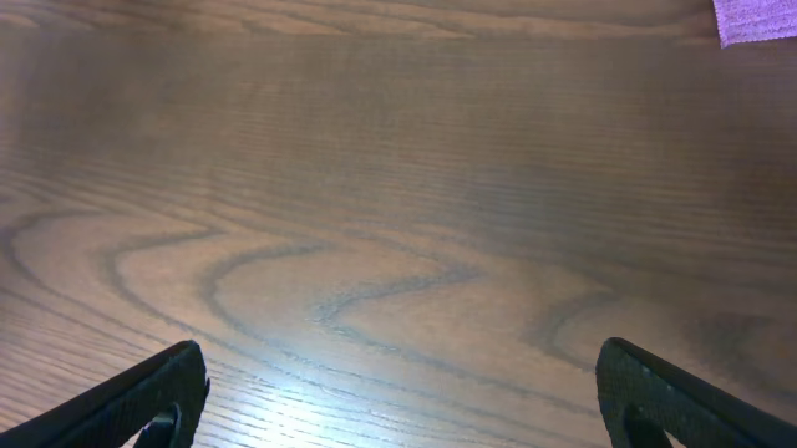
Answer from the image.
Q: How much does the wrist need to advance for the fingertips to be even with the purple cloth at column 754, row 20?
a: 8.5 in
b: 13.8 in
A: a
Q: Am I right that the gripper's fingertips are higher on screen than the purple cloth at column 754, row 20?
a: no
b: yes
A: a
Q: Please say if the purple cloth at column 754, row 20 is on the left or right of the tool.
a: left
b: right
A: b
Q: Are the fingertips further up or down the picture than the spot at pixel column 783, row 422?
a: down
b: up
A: b
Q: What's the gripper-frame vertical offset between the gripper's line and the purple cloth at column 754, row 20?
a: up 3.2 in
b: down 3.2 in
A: a
